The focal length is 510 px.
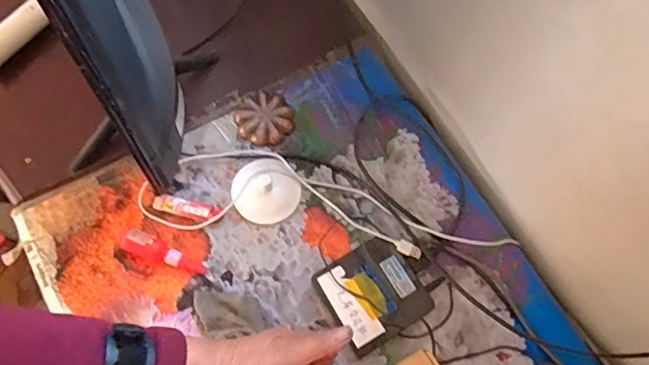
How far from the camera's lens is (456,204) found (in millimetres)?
622

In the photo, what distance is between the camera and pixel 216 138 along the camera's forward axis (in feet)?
2.10

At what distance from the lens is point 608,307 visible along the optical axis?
0.51m

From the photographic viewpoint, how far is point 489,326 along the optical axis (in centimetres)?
56.8

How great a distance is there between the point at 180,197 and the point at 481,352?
38.4cm

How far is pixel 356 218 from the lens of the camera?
0.62m

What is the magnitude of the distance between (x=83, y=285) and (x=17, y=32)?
0.36m

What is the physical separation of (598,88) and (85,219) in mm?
595

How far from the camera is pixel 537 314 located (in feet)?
1.88

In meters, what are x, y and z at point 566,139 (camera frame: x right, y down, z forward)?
(0.269, -0.048, 0.569)

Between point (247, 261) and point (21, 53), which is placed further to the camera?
point (21, 53)

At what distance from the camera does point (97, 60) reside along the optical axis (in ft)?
1.36

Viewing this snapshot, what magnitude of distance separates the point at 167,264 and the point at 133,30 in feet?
0.83

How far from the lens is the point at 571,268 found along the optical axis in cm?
55.4

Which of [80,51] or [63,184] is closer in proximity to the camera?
[80,51]

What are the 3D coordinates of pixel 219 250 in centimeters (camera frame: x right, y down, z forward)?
(-12.2, 7.9, 59.6)

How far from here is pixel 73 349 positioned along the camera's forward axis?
35.4 cm

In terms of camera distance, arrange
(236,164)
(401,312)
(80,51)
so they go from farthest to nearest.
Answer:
(236,164) > (401,312) > (80,51)

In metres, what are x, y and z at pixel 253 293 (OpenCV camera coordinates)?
(-0.081, 0.126, 0.581)

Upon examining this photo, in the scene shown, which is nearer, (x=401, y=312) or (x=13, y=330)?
(x=13, y=330)

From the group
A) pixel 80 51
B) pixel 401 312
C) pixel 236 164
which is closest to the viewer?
pixel 80 51

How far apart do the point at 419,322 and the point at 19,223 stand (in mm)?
470

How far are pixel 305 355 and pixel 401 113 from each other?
360 mm
